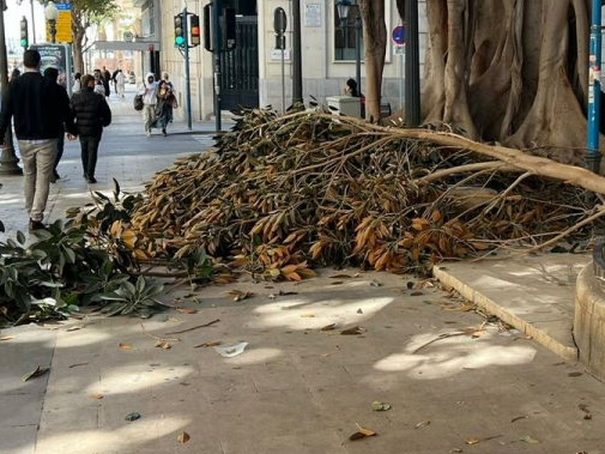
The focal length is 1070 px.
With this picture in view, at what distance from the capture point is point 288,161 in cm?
1038

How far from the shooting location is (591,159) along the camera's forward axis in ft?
32.9

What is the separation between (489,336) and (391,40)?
2536 cm

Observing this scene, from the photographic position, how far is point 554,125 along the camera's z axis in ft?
38.5

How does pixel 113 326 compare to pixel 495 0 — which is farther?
pixel 495 0

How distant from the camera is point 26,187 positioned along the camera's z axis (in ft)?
39.6

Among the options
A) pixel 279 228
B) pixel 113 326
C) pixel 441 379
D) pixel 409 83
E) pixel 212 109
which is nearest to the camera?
pixel 441 379

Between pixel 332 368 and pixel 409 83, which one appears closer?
pixel 332 368

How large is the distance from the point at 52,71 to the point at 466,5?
14.9ft

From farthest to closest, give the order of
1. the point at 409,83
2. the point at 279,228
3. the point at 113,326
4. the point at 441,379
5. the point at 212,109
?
1. the point at 212,109
2. the point at 409,83
3. the point at 279,228
4. the point at 113,326
5. the point at 441,379

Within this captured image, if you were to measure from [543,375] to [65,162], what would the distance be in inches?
622

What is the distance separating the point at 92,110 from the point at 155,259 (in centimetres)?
826

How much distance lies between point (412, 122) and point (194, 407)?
5.96m

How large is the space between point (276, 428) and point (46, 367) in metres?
1.88

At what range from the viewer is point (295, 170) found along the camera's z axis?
1003 cm

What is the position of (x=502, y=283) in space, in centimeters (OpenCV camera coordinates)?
(150, 42, 795)

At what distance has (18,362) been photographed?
6617mm

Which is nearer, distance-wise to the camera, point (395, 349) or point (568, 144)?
point (395, 349)

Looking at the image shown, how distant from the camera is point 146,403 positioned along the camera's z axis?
5668mm

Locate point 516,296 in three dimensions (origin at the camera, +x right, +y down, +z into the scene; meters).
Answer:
(1.52, 0.49, 7.51)

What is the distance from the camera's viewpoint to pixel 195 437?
201 inches

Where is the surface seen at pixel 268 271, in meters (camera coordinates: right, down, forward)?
(-0.27, 0.37, 8.90)

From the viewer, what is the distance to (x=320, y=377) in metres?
6.05
